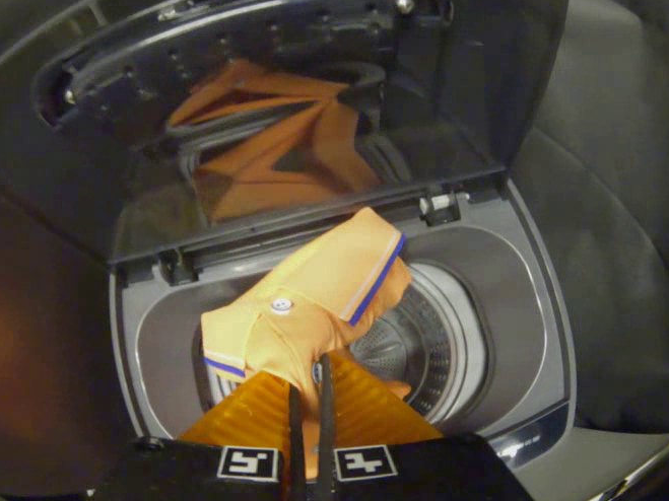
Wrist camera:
The vector from the point at (473, 40) to the grey top-loading washing machine @ (519, 286) has a length of 0.212m.
Measured from the camera, the farther of the point at (373, 347) and the point at (473, 40) is the point at (373, 347).
The depth at the grey top-loading washing machine @ (519, 286) is 0.239m.
In camera coordinates, the point at (123, 401) has a depth of 0.216m.
